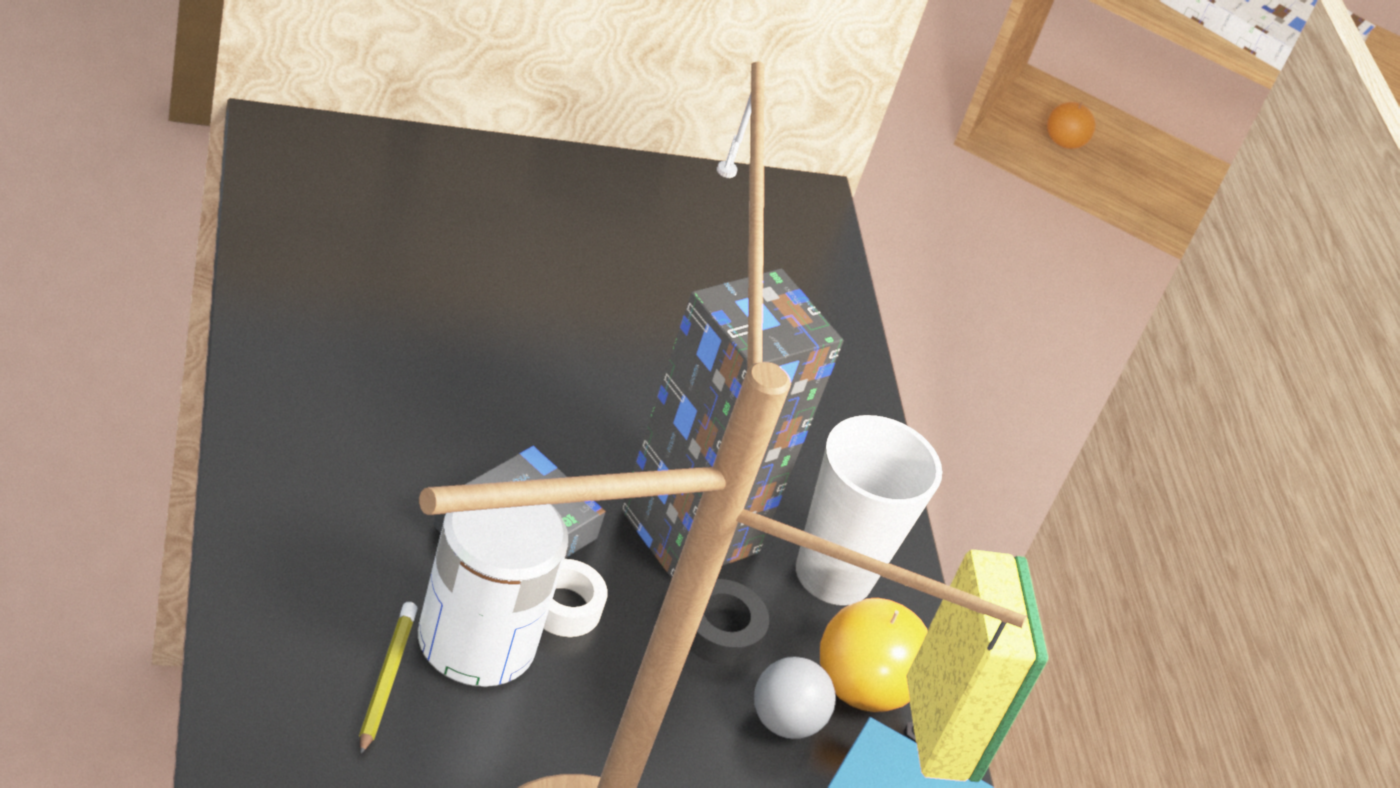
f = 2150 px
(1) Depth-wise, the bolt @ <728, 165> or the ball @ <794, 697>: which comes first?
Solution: the bolt
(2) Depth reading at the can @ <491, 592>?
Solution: approx. 1.25 m
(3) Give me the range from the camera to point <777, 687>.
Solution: approx. 1.32 m
